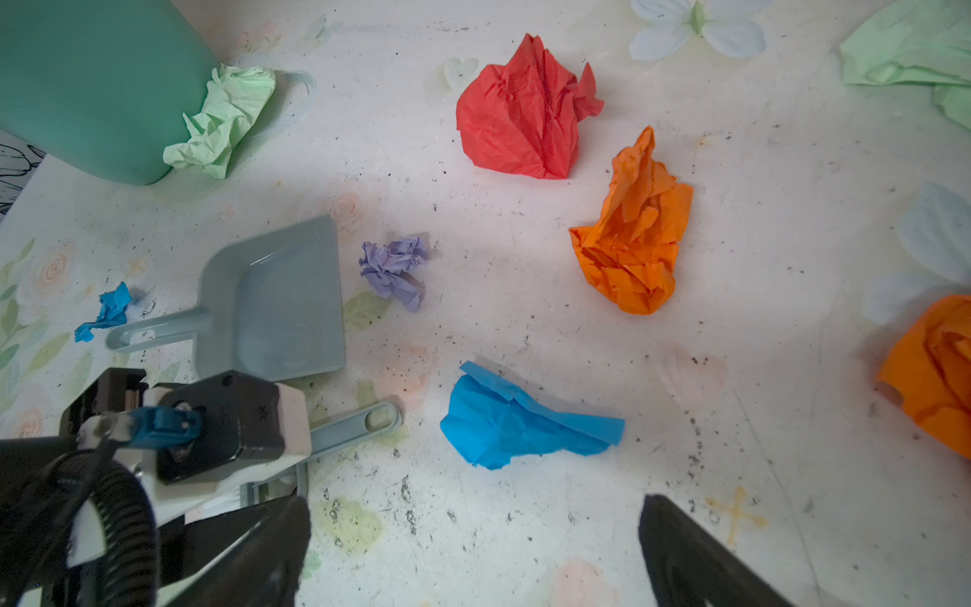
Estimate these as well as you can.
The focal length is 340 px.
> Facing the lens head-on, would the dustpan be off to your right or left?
Right
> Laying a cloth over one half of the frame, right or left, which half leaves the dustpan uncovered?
Right
